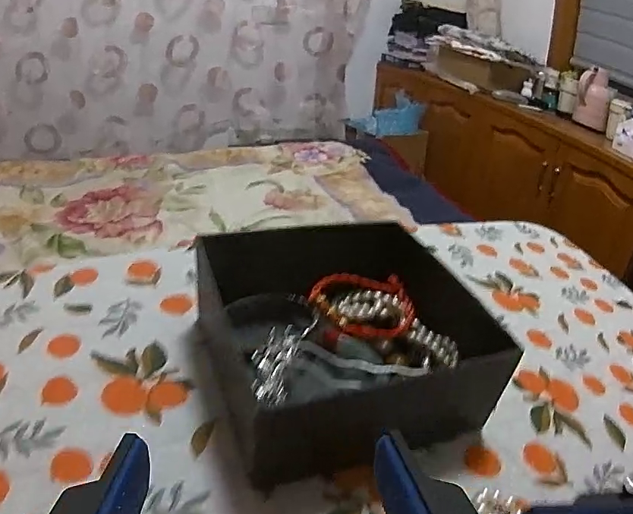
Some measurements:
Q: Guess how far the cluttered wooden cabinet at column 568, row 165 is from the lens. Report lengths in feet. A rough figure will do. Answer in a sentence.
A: The estimated depth of the cluttered wooden cabinet at column 568, row 165 from the camera is 5 feet.
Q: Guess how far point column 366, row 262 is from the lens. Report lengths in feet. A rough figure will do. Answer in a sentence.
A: The estimated depth of point column 366, row 262 from the camera is 1 foot.
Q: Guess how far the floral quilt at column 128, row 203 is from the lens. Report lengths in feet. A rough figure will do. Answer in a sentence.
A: The estimated depth of the floral quilt at column 128, row 203 from the camera is 4 feet.
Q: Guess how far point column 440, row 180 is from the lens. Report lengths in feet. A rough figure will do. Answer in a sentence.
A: The estimated depth of point column 440, row 180 from the camera is 6 feet.
